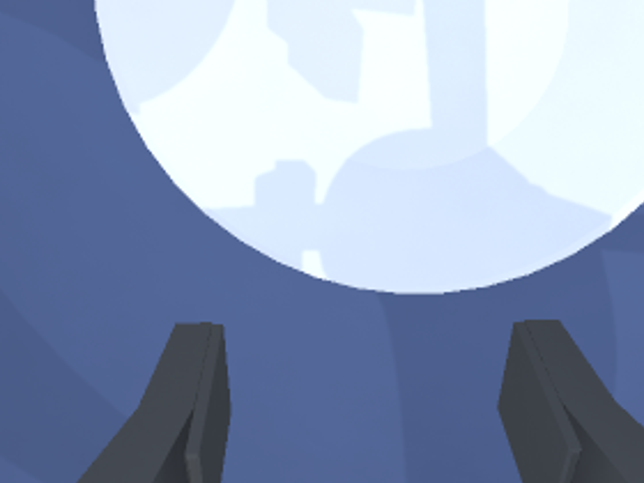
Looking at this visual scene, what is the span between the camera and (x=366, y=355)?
26.4 centimetres

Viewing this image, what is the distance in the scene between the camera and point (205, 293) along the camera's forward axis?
261 millimetres

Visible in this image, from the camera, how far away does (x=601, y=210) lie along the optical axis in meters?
0.18

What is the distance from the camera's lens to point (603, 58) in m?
0.17

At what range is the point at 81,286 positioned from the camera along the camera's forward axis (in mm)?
274
